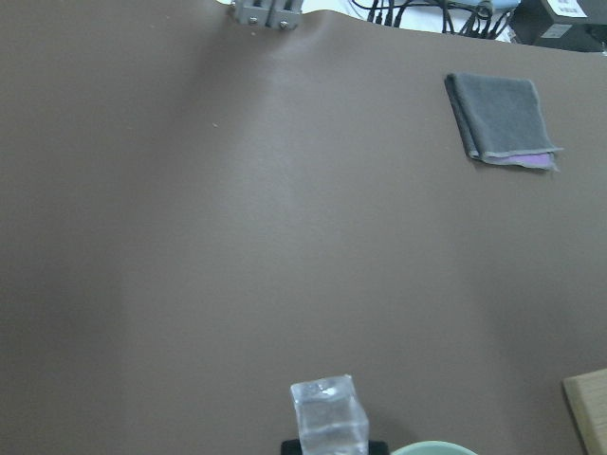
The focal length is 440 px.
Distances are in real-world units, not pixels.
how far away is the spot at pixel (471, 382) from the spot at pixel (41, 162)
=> approximately 37.0 cm
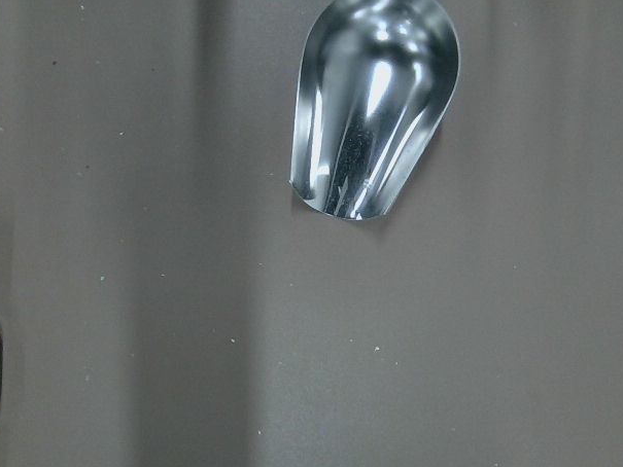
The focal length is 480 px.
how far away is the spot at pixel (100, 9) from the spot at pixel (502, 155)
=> approximately 29.7 cm
